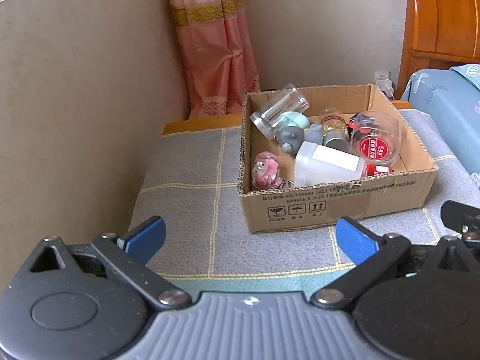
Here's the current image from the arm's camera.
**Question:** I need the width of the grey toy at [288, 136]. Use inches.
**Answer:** 1.6in or so.

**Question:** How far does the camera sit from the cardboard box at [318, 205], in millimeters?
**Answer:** 293mm or so.

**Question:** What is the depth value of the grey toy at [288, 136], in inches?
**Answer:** The camera is 15.0in from the grey toy at [288, 136].

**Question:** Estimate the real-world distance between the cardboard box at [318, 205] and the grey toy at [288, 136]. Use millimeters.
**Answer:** approx 124mm

